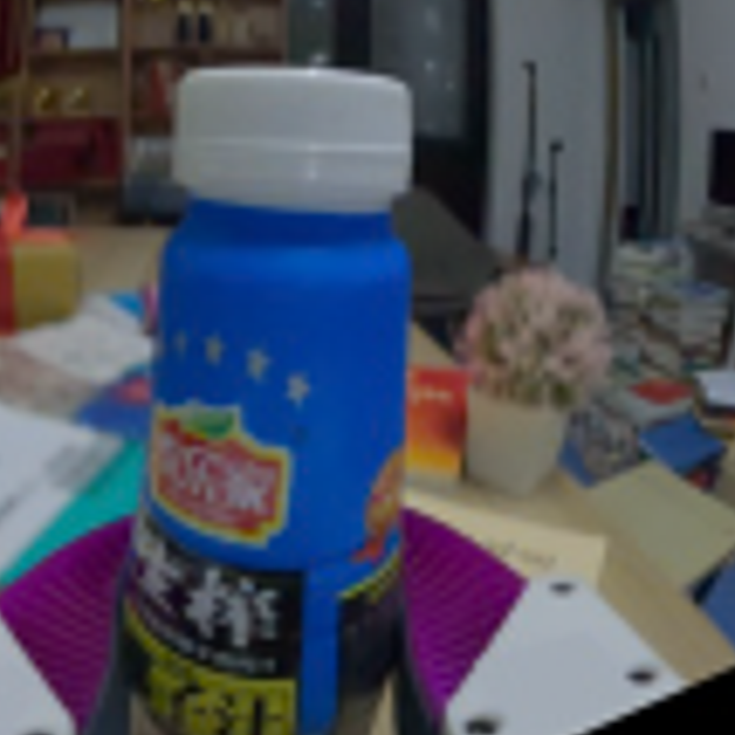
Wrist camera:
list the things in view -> Blue bottle with white cap, potted pink flowers, papers, an orange-red card, stacked books or papers, wooden shelves and gripper parts.
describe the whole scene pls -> A blue bottle with a white cap and a red logo fills the foreground, with purple ribbed pieces and white plates around it. Behind it is a messy tabletop with papers and a pale pot of pinkish flowers. Further back there are wooden shelves on the left and stacks of books or papers on the right.
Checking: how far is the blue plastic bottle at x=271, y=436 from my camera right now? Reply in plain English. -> The camera is 0.3 feet from the blue plastic bottle at x=271, y=436.
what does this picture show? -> A blue bottle with a white cap is up close at the gripper, with a cluttered table behind it.
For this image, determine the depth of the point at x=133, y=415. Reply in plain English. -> That's 1.6 feet.
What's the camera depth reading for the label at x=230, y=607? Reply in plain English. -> Looks like 0.3 feet.
